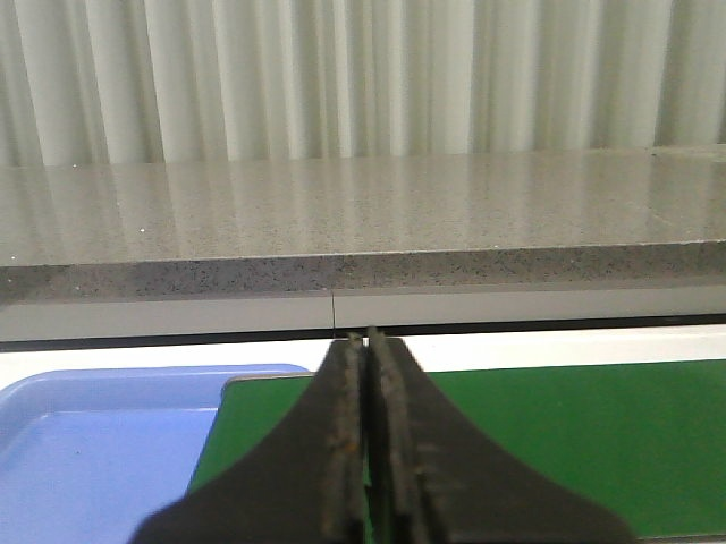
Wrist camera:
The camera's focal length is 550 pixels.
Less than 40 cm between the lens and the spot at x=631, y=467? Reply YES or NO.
YES

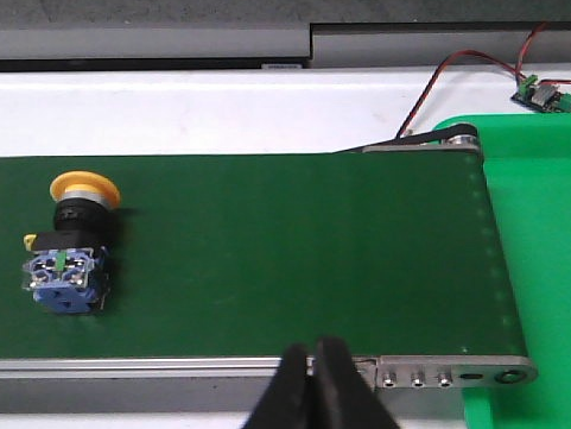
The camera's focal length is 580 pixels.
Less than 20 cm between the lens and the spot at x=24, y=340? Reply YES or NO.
NO

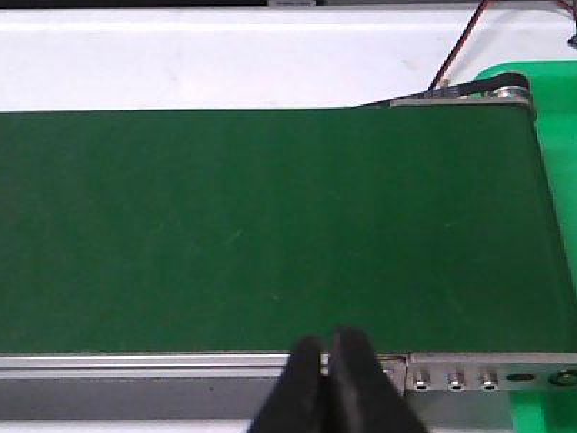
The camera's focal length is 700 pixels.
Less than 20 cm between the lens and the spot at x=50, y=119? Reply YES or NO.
NO

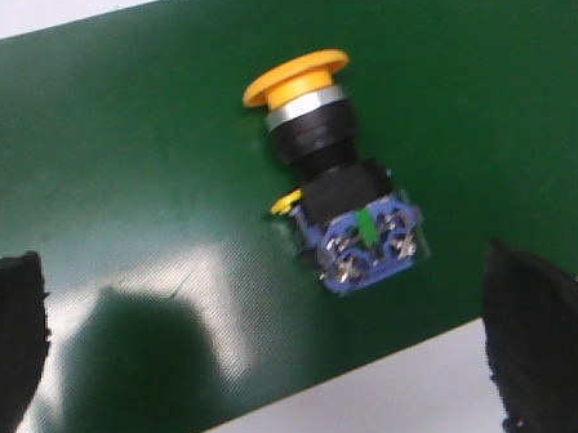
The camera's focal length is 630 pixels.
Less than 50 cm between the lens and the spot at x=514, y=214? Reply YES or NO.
YES

